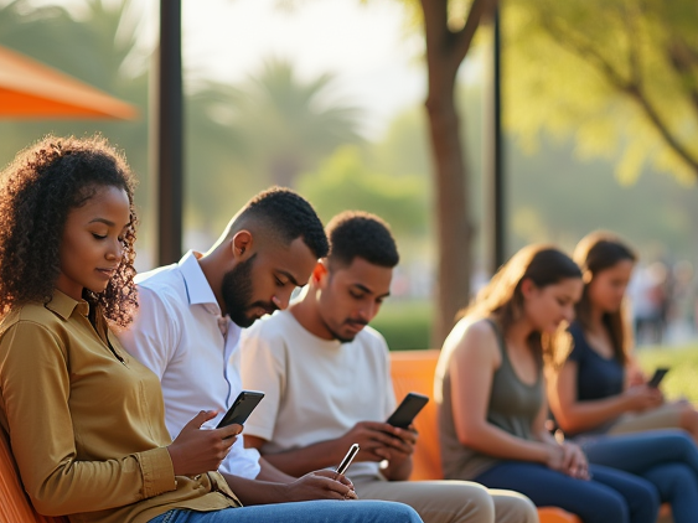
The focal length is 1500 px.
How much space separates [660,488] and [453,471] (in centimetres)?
121

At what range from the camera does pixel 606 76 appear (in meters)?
18.3

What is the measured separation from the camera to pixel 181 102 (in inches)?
266

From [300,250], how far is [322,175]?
57441 millimetres

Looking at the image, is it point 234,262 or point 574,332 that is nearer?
point 234,262

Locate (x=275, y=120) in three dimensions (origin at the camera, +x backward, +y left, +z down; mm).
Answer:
(-73189, 3558, -6831)

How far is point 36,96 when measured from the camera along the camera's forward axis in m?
11.4

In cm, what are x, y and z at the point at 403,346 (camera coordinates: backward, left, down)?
(-2760, -100, 156)

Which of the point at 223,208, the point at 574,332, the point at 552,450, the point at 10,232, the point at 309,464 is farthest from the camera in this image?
the point at 223,208

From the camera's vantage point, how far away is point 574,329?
24.0ft

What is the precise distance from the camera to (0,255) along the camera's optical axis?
3907 millimetres

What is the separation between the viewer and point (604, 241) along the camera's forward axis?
7.40 m

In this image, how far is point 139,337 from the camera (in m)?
4.29

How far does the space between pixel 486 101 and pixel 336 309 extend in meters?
6.48

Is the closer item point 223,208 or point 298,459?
point 298,459

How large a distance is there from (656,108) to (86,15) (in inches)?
1140

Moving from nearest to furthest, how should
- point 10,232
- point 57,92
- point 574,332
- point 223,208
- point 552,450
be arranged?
point 10,232
point 552,450
point 574,332
point 57,92
point 223,208

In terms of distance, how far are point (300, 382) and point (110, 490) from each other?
1420 millimetres

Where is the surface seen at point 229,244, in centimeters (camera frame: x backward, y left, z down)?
(-447, 35, -5)

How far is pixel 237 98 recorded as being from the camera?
50374 millimetres

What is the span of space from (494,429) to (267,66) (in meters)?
67.9

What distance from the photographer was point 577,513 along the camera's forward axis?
6.30 m

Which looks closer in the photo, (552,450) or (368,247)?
(368,247)
